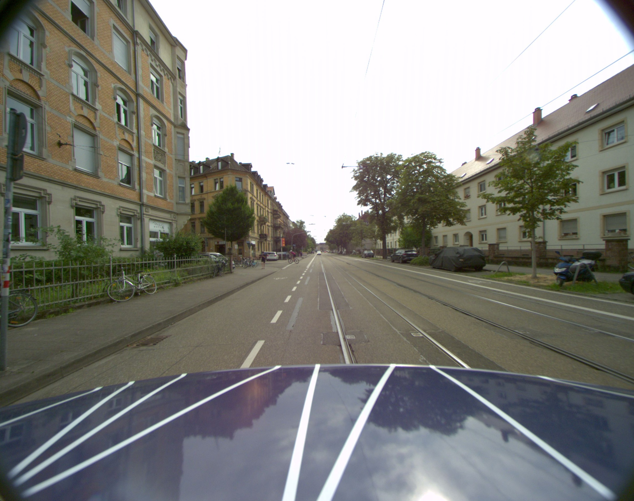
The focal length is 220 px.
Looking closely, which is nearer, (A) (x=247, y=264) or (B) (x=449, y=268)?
(B) (x=449, y=268)

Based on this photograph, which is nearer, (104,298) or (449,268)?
(104,298)

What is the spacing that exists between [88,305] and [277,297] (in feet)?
17.8

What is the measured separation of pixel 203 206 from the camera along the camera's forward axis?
133 ft

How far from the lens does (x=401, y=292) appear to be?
8.63m

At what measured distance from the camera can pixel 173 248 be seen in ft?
45.9

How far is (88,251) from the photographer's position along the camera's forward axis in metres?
5.97

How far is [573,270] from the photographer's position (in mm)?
8493

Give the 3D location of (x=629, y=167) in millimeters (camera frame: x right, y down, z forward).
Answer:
(19691, -5410, 14076)

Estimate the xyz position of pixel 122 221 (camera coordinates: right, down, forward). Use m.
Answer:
(-13.27, -2.14, 15.11)

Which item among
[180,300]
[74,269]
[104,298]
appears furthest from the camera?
[180,300]

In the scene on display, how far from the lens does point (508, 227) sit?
2326cm

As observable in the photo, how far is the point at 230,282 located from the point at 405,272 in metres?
11.3

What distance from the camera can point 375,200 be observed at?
33.5 meters

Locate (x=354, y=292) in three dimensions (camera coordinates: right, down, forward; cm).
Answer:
(139, 153, 857)

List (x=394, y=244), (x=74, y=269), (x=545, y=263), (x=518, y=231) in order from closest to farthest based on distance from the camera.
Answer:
(x=74, y=269) < (x=545, y=263) < (x=518, y=231) < (x=394, y=244)

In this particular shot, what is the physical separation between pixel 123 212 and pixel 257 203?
3159 centimetres

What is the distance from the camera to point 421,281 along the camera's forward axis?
11200 millimetres

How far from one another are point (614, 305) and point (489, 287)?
3222 mm

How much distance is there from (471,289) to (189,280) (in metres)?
12.7

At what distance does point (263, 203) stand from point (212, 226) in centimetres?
2805

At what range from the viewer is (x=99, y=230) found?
1253 centimetres
